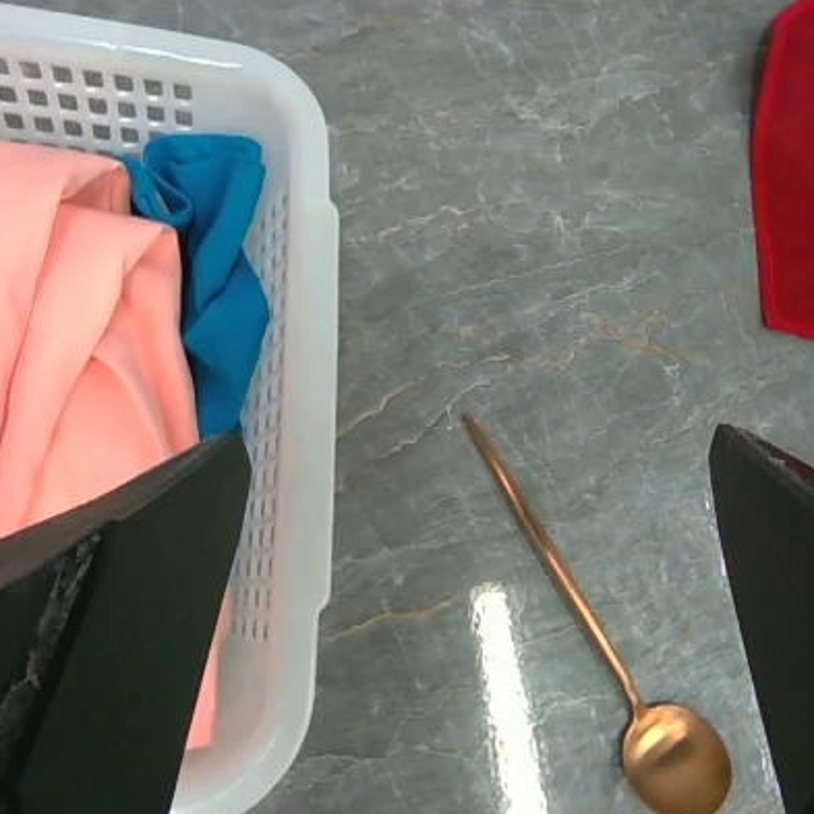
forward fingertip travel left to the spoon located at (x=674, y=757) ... 9 millimetres
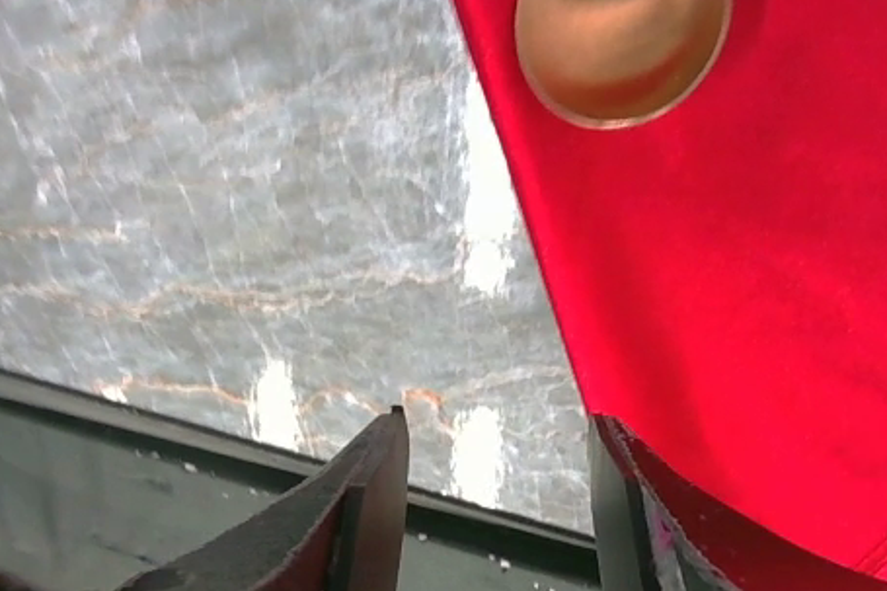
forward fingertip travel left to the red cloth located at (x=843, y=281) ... 51 millimetres
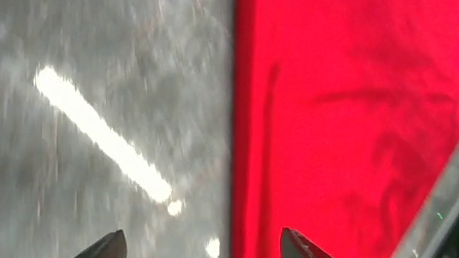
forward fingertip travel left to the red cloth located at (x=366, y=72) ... 161 millimetres
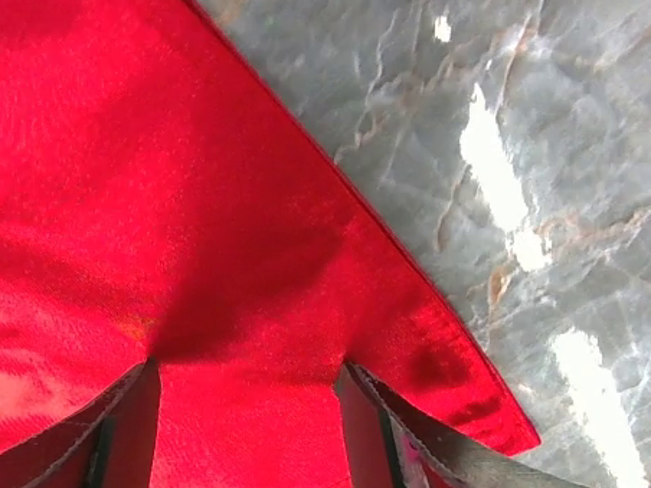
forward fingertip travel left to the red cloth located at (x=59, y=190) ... 25 millimetres
